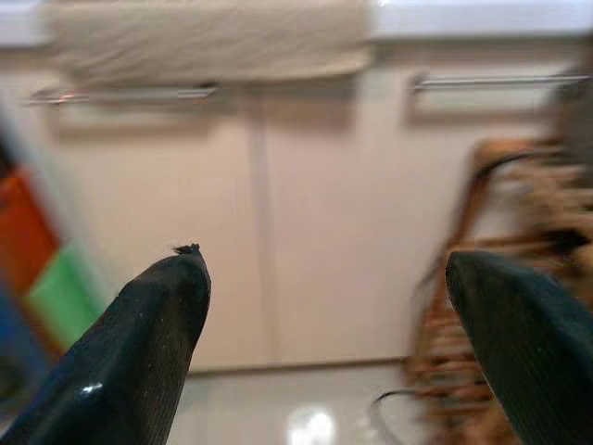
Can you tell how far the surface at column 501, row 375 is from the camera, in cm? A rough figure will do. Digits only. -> 8
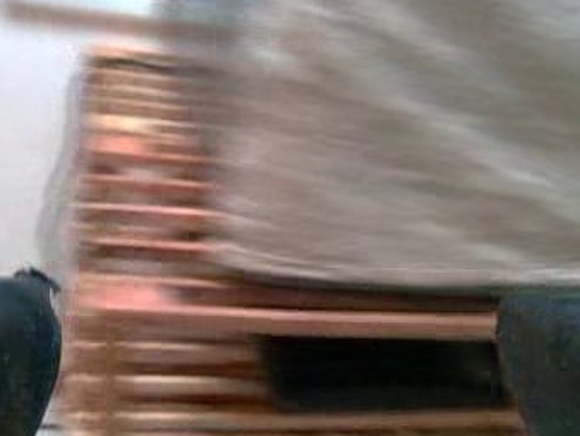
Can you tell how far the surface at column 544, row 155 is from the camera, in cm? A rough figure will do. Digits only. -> 48
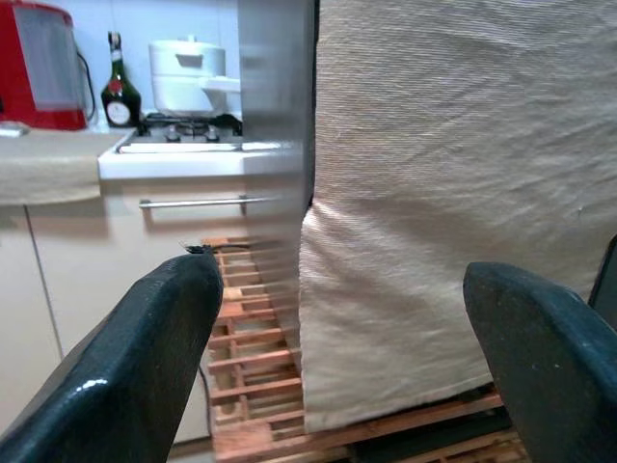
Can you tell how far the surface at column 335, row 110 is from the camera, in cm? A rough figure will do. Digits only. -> 28
